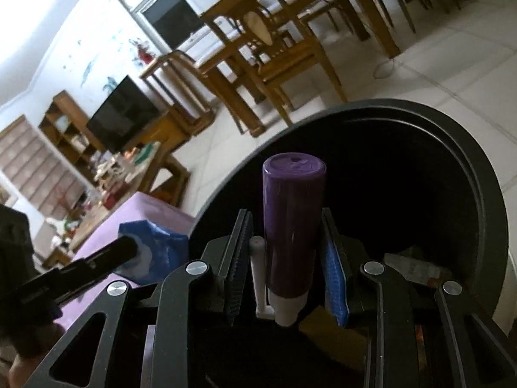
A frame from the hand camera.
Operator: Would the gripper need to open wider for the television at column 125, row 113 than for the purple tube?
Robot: yes
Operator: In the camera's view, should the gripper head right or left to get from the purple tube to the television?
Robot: left
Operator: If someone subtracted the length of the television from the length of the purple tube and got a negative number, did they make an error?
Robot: no
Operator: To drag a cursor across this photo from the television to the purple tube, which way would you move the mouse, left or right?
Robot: right
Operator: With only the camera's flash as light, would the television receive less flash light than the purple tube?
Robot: yes
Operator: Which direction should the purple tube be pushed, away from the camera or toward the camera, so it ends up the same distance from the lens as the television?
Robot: away from the camera
